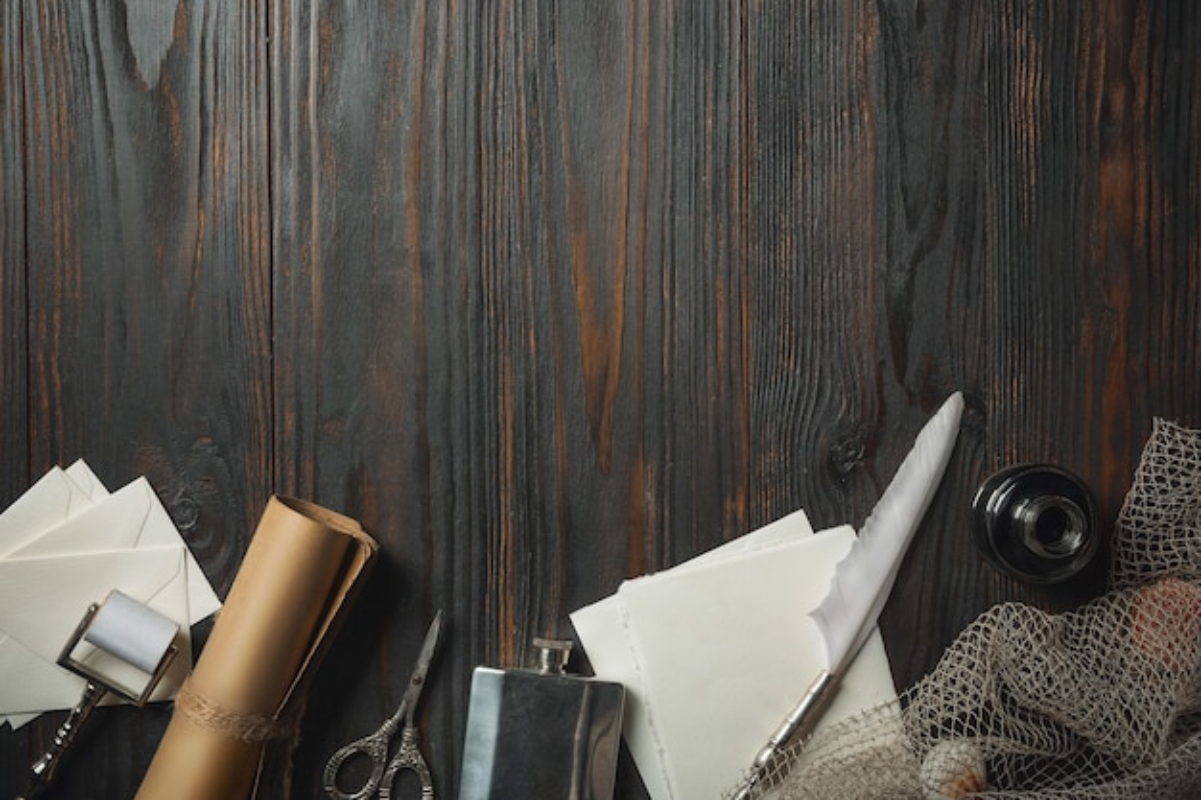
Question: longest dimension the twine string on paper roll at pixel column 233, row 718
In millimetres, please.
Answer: 63 mm

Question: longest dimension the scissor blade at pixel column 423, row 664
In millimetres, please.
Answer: 60 mm

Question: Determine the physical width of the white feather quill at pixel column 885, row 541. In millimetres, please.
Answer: 27 mm

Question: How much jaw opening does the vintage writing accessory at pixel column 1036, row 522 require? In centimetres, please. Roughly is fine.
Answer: 6 cm

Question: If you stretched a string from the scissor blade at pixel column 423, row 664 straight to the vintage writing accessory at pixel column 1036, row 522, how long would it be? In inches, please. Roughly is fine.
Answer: 14 in

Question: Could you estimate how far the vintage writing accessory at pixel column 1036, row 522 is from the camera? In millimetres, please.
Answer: 920 mm

